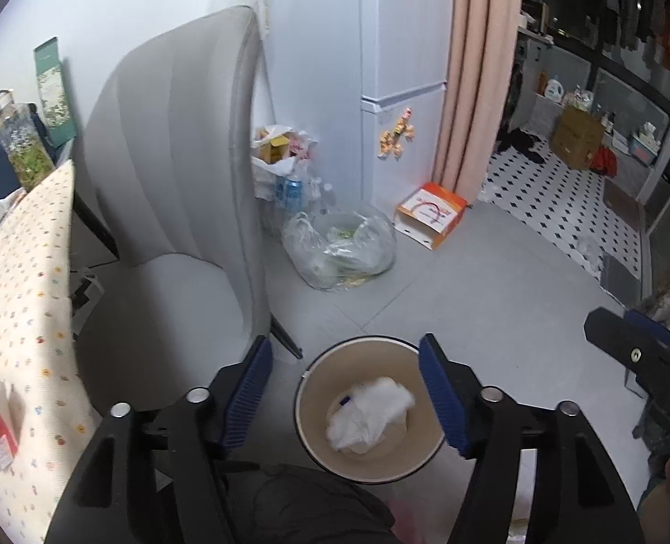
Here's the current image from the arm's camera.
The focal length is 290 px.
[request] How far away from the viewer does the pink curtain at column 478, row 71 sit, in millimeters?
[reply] Approximately 737 mm.
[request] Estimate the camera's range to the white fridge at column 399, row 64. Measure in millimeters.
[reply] Approximately 638 mm.
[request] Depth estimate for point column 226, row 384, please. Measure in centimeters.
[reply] Approximately 8.2 cm.
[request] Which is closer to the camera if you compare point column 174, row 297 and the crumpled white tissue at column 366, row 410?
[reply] Point column 174, row 297.
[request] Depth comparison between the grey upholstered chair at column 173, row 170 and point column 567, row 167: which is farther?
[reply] Point column 567, row 167.
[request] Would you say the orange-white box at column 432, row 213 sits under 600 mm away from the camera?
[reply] No.
